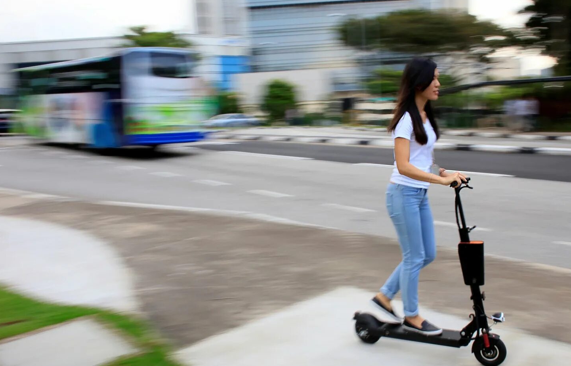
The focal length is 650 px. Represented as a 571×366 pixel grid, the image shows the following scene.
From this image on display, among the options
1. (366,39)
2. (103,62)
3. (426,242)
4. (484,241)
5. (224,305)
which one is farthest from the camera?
(366,39)

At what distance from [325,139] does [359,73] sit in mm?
35573

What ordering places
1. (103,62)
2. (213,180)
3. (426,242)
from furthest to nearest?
(103,62)
(213,180)
(426,242)

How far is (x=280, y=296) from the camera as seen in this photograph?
4911 millimetres

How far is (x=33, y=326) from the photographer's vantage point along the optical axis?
4.25m

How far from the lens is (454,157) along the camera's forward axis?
15.8 meters

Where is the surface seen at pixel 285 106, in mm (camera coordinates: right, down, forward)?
(35, -6261, 53506)

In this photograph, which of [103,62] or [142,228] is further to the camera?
[103,62]

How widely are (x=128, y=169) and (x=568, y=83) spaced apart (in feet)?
52.9

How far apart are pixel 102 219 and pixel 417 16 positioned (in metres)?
40.1

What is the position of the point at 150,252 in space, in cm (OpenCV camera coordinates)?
(-132, 68, 637)

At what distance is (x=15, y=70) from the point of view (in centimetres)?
2243

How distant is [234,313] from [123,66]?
41.3 feet

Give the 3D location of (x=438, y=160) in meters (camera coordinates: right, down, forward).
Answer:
(3.63, -0.54, 15.30)

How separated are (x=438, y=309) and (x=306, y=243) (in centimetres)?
216

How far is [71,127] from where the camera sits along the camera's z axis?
19.0m

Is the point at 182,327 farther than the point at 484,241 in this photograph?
No

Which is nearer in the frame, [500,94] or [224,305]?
[224,305]

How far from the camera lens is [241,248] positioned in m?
6.39

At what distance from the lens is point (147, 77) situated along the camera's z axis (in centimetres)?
1632

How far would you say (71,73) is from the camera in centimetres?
1847

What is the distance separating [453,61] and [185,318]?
4244 cm

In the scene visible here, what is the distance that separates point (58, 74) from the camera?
19.4 m
